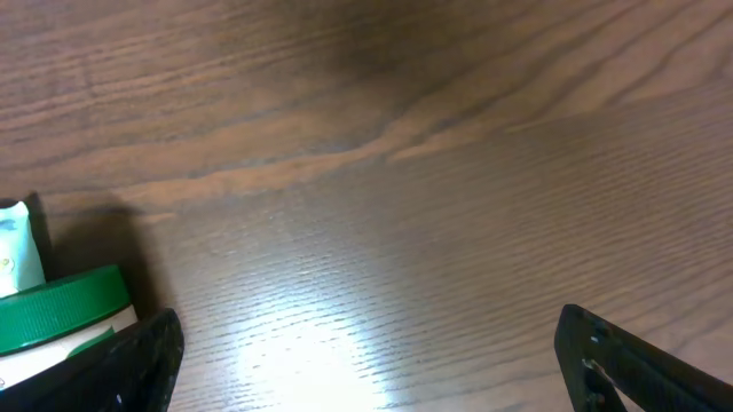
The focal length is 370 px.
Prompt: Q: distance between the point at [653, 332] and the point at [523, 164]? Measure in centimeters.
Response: 14.7

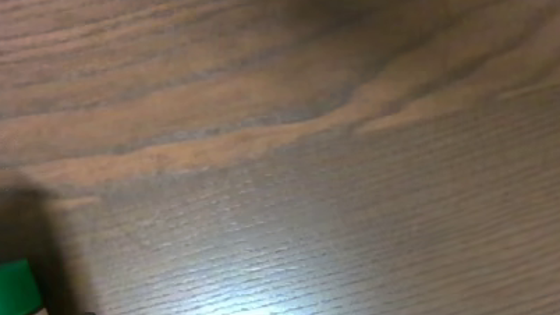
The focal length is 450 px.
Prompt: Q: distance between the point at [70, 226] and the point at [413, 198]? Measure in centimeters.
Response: 18.0

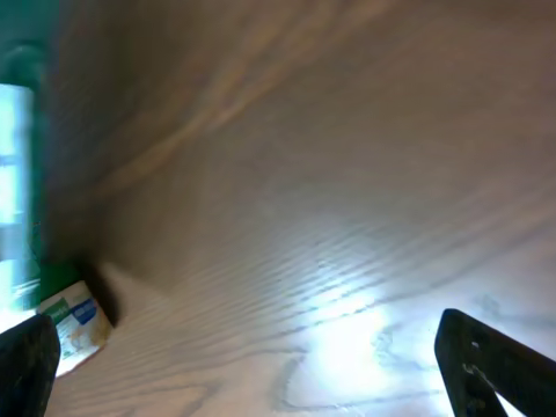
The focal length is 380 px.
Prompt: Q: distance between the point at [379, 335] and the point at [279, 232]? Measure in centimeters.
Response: 10.0

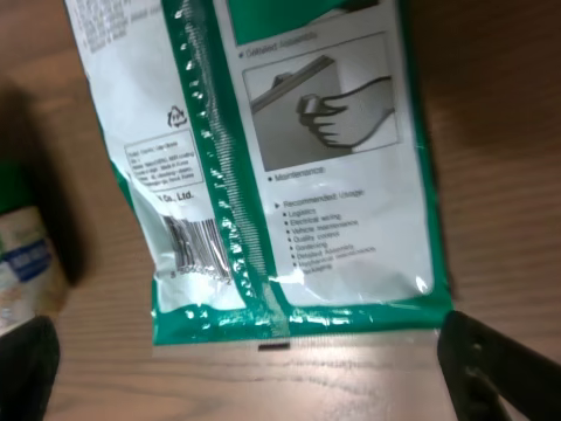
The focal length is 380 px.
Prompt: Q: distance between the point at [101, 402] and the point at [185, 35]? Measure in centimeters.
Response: 23.1

